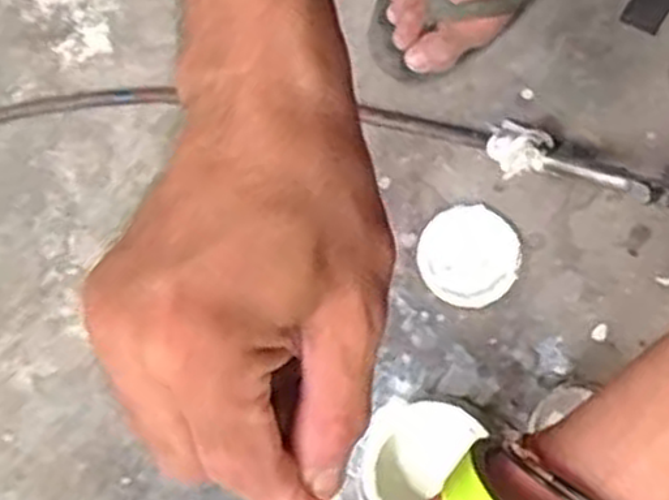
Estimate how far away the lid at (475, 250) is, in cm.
80.1
